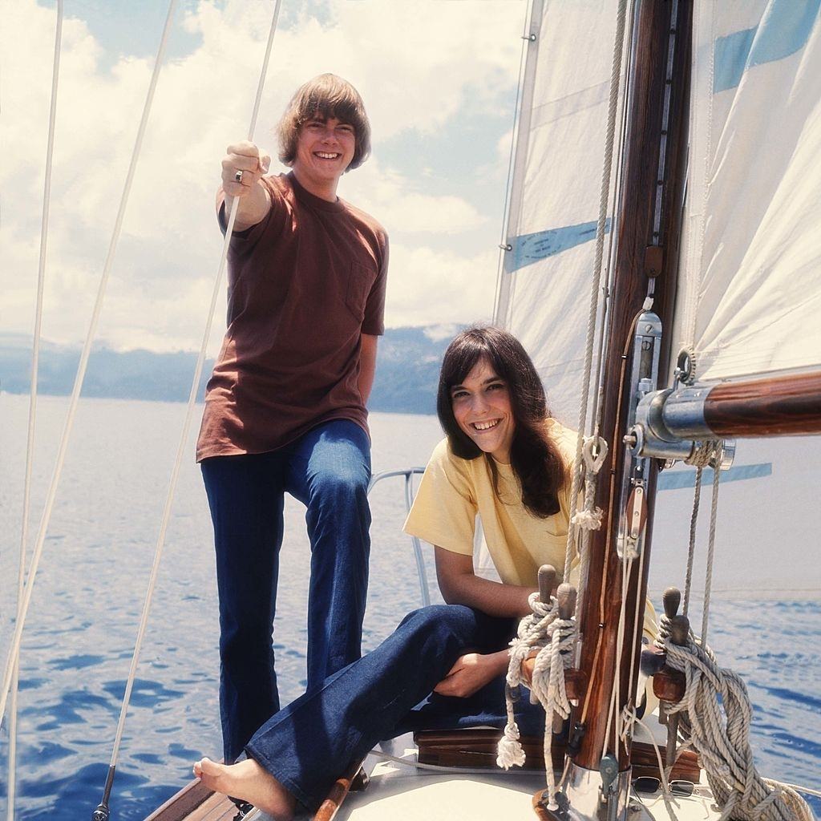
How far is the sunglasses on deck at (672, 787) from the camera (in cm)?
140.3
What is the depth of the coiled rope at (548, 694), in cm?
120.9
